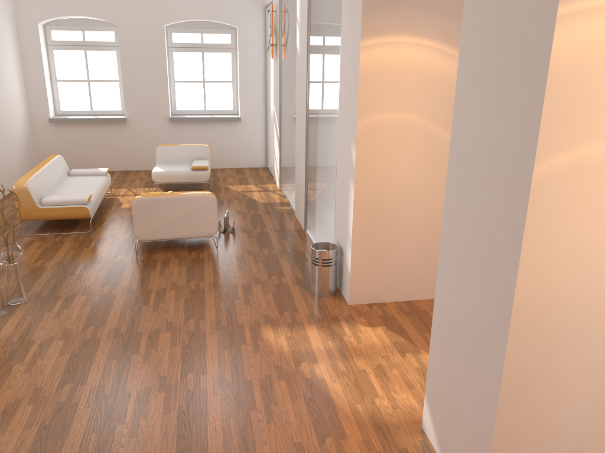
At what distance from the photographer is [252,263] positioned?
5589 mm

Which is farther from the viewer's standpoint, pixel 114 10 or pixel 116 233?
pixel 114 10

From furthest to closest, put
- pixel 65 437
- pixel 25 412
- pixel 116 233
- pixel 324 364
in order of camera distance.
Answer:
pixel 116 233, pixel 324 364, pixel 25 412, pixel 65 437

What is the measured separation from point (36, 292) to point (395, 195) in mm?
3391

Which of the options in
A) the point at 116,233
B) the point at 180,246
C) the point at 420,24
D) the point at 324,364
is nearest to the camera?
the point at 324,364

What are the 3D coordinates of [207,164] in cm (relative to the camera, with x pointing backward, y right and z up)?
(-852, -154, 100)

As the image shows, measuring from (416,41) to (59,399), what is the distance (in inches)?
142

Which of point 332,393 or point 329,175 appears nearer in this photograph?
point 332,393

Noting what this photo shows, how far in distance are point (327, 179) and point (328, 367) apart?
7.31 ft

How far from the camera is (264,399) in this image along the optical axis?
3.38m

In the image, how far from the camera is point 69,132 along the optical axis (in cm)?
961

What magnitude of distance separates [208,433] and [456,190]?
197 centimetres

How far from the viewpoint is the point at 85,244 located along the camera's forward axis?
6.09m

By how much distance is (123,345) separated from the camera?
398 centimetres

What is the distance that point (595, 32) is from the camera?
6.06 feet

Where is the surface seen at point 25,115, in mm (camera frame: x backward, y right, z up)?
(-9215, -4868, 1948)

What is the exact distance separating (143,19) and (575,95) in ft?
29.1

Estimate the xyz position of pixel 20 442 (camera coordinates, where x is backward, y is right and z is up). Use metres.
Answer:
(-2.98, -1.60, -1.23)

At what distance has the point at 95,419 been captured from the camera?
10.4 ft

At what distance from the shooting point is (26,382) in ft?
11.6

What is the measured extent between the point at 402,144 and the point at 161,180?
199 inches

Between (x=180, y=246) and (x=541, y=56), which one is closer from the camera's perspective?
(x=541, y=56)

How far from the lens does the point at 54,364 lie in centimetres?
373
